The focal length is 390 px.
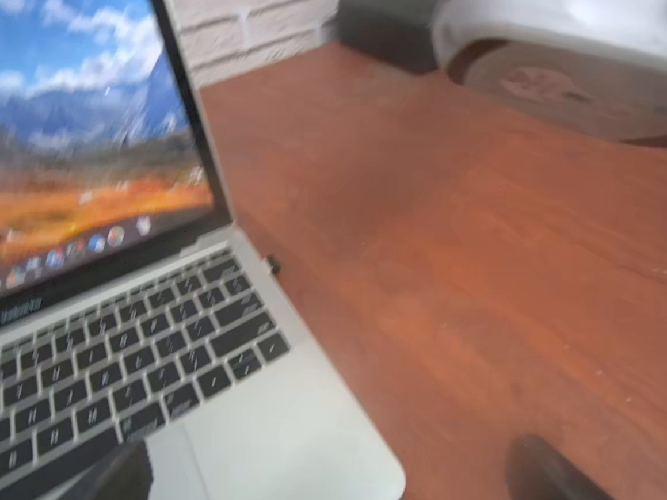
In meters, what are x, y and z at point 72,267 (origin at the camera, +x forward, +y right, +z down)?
(0.267, -0.180, 0.010)

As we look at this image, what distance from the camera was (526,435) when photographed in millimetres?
215

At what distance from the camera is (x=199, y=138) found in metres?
0.28

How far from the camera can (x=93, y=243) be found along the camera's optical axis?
0.27 metres

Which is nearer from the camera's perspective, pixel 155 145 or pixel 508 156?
pixel 155 145

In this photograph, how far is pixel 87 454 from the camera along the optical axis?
20.4 cm

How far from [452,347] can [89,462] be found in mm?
210

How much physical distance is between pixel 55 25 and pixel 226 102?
27.4 cm

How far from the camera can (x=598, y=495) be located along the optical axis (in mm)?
73

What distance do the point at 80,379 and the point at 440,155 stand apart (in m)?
0.35

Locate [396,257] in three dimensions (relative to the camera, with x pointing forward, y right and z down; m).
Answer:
(0.301, 0.049, 0.005)

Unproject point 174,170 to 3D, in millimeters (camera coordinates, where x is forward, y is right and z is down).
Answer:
(278, -116, -54)

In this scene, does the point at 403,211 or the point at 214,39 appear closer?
the point at 403,211

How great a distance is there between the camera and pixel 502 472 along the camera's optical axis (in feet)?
0.66

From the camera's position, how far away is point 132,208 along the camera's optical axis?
0.27 meters

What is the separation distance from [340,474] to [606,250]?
26.1 cm

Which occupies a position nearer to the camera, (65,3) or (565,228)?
(65,3)

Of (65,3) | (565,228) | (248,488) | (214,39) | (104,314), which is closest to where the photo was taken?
(248,488)

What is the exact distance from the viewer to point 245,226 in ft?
1.06

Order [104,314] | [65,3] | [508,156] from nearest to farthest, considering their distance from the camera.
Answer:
[65,3] → [104,314] → [508,156]

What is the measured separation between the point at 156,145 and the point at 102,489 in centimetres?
23.3

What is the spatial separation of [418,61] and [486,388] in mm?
439

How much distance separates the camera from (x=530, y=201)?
348mm
